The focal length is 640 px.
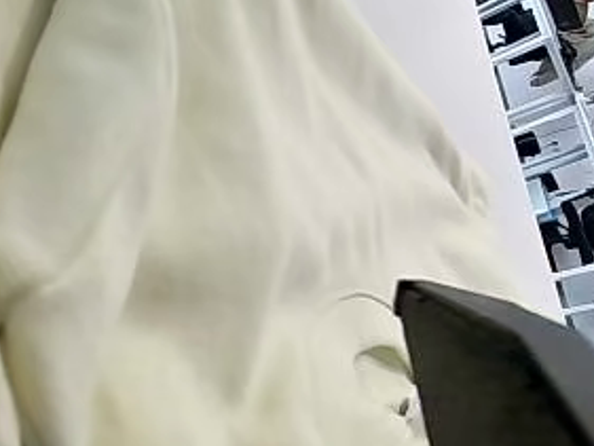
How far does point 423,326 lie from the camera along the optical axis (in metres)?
0.095

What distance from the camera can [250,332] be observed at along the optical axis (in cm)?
11.9

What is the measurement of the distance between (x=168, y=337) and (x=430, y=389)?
39 mm

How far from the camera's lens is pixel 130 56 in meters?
0.109

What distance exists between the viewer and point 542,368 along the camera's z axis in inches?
2.73

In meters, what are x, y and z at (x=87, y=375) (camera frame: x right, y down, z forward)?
(-0.024, 0.018, 0.071)

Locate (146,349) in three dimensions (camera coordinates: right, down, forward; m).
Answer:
(-0.022, 0.018, 0.090)

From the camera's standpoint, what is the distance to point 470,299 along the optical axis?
91 mm

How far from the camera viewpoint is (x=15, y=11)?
4.08 inches

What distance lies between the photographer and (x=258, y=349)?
0.399 feet

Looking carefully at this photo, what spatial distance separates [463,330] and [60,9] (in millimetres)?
85

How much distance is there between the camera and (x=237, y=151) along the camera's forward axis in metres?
0.131

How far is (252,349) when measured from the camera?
119 millimetres

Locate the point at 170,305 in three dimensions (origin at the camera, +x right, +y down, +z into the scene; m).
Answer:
(-0.020, 0.013, 0.100)
